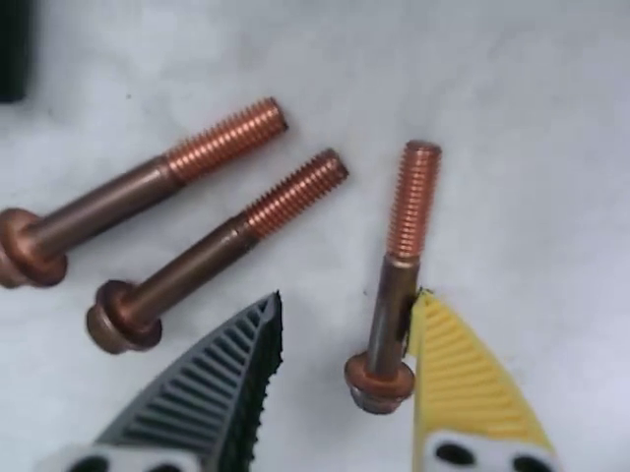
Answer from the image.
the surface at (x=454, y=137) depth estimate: 4.5 inches
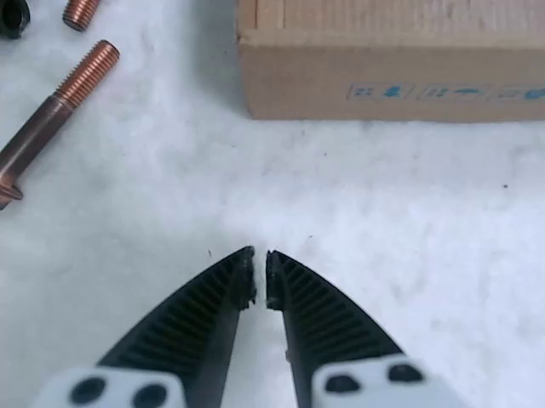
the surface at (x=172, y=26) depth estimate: 6.7 inches
